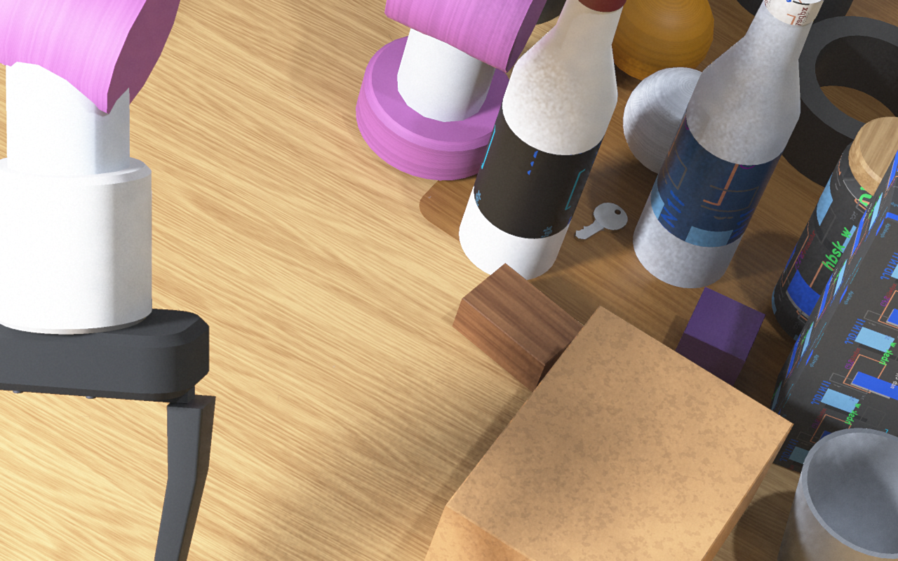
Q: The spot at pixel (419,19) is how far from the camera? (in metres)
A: 1.47 meters.
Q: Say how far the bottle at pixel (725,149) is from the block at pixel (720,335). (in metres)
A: 0.11 meters.
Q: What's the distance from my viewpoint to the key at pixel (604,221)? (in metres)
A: 1.56 meters.
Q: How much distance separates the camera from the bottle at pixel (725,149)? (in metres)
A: 1.45 meters.
